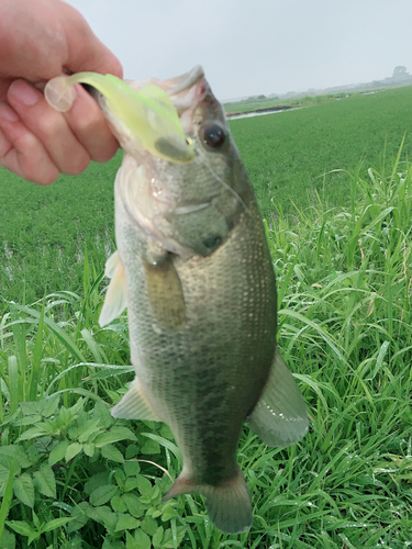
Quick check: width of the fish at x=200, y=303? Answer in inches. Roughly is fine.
5

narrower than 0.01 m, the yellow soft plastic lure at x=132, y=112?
no

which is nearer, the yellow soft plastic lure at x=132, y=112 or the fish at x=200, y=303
yellow soft plastic lure

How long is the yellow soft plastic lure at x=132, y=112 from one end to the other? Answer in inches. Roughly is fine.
4

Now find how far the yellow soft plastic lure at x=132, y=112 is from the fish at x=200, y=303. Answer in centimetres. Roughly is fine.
13

